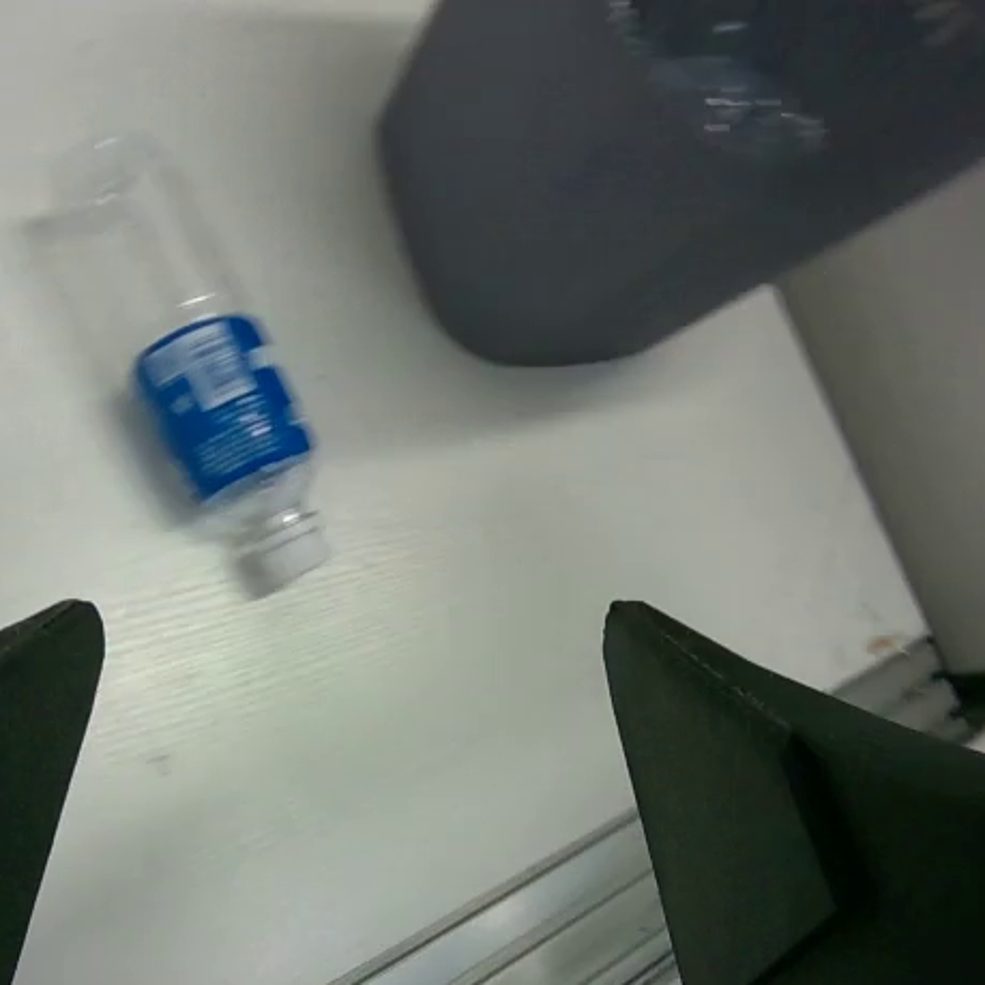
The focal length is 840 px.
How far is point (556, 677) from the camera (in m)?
0.455
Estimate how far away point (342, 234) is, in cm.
48.0
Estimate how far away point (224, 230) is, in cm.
44.7
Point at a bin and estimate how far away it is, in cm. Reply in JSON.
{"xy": [593, 215], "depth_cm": 37.1}
